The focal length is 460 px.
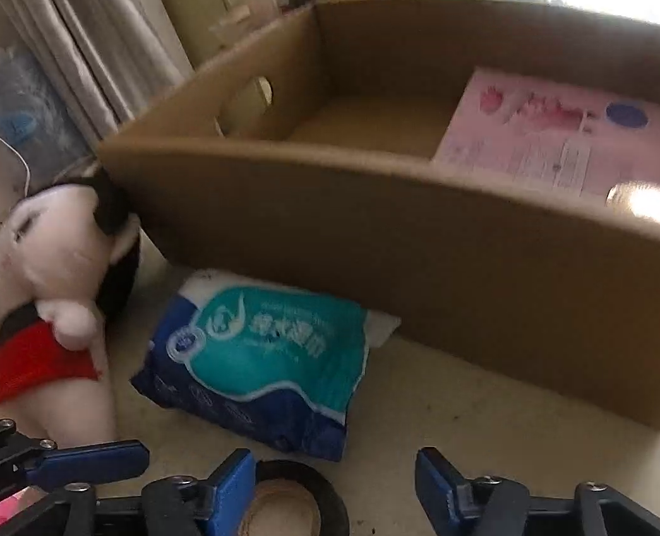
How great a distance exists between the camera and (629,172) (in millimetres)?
290

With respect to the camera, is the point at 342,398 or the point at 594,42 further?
the point at 594,42

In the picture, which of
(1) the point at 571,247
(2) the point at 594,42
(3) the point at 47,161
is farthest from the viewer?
(3) the point at 47,161

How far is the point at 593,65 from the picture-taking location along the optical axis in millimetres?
325

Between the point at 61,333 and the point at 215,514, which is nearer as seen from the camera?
the point at 215,514

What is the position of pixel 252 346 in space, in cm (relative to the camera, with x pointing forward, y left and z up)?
(20.5, 3.4, -3.4)

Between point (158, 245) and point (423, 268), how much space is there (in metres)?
0.217

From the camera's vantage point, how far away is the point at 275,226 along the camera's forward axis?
0.236 meters

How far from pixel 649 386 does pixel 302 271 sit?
18.4 cm

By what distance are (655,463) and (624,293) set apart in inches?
4.30

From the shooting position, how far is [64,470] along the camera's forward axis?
0.160 m

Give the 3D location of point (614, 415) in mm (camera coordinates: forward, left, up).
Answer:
(199, -144, -69)

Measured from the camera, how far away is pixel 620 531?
0.065 meters

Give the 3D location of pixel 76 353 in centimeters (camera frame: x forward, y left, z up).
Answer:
(23.6, 14.3, -4.4)

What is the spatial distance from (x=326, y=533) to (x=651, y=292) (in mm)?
162

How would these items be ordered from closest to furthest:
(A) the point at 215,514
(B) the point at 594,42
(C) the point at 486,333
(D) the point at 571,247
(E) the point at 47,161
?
(A) the point at 215,514 < (D) the point at 571,247 < (C) the point at 486,333 < (B) the point at 594,42 < (E) the point at 47,161

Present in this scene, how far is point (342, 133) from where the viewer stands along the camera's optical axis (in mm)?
429

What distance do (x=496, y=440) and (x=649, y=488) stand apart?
0.283 ft

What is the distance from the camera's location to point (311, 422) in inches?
7.58

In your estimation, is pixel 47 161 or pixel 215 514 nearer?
pixel 215 514

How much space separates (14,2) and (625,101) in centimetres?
120.4

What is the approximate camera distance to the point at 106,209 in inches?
11.05

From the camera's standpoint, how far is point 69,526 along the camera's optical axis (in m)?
0.063
